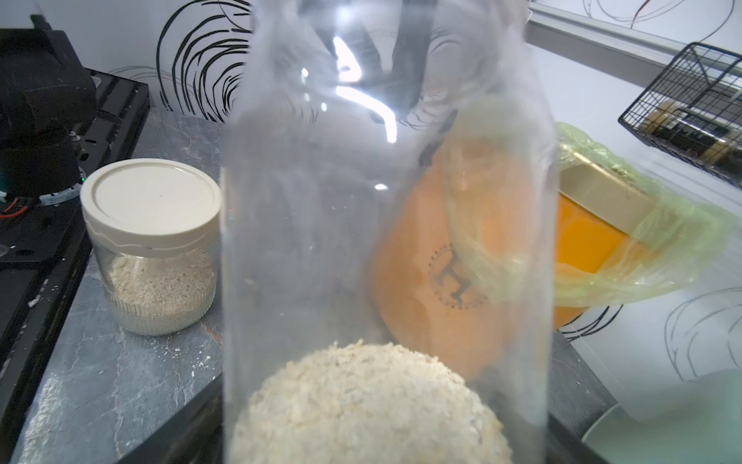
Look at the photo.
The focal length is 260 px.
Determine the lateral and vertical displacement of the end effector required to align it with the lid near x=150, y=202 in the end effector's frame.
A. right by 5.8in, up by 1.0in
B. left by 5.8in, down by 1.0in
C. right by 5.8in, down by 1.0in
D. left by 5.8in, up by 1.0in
D. left by 5.8in, up by 1.0in
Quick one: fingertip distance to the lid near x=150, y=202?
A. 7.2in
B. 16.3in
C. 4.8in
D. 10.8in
A. 7.2in
